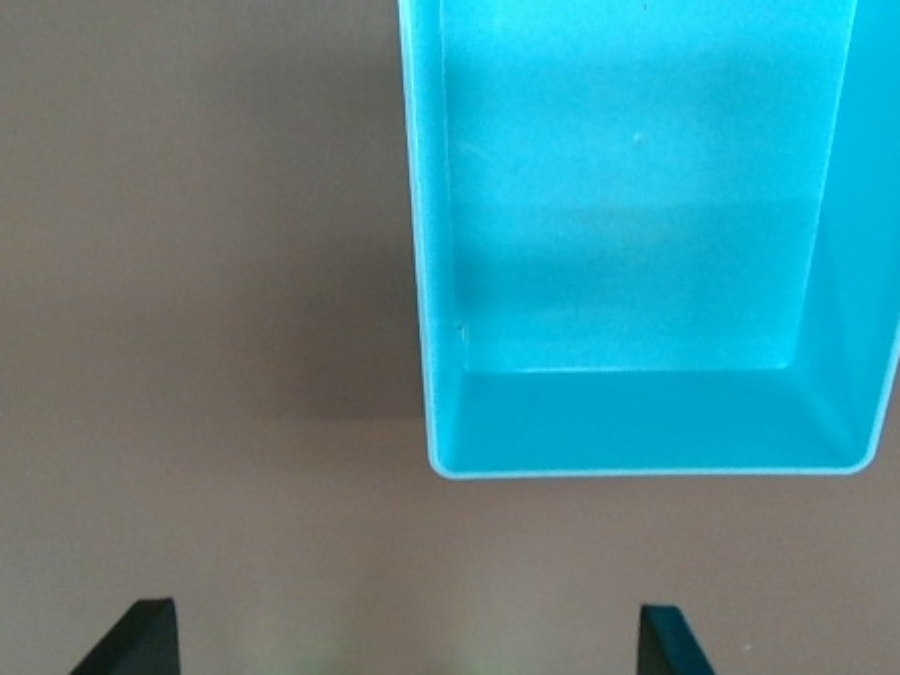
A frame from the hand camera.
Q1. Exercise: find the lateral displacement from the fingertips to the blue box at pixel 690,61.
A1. Right by 13.4 centimeters.

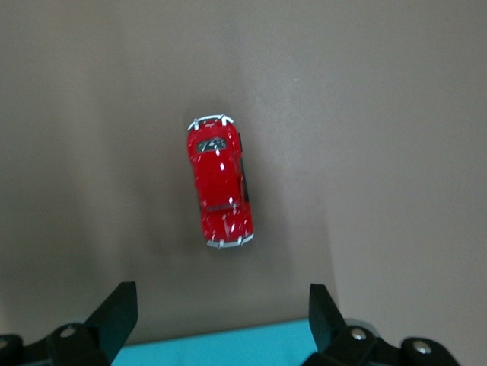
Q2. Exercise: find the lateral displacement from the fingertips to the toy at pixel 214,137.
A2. Left by 1.4 centimeters.

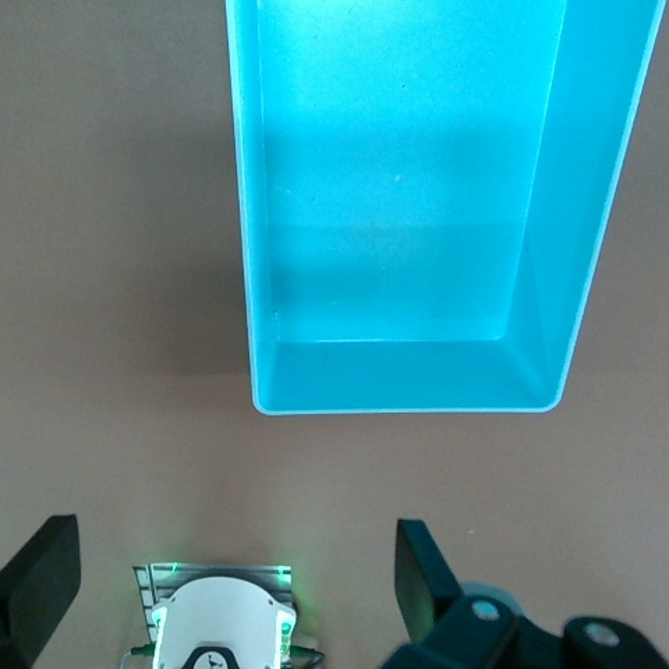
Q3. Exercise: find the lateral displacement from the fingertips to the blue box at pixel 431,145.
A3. Right by 13.4 centimeters.

